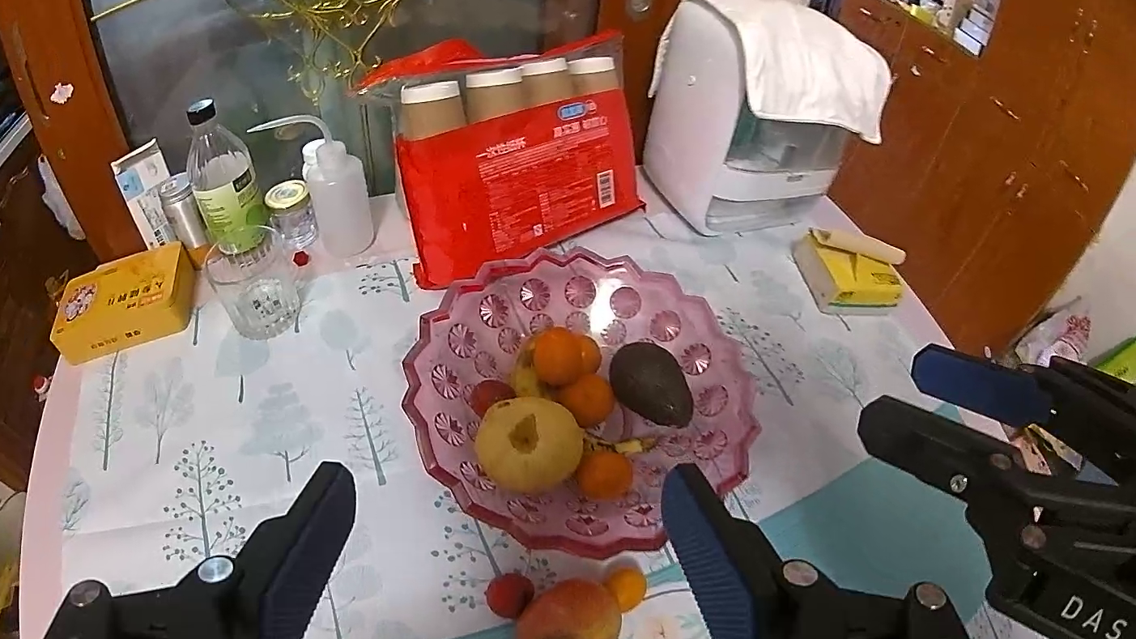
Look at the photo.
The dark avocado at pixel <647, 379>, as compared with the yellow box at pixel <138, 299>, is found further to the right in the image.
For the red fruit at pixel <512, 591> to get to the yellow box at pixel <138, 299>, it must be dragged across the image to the left.
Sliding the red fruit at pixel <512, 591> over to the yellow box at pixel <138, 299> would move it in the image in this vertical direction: up.
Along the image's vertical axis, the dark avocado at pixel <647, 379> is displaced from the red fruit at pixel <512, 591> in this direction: up.
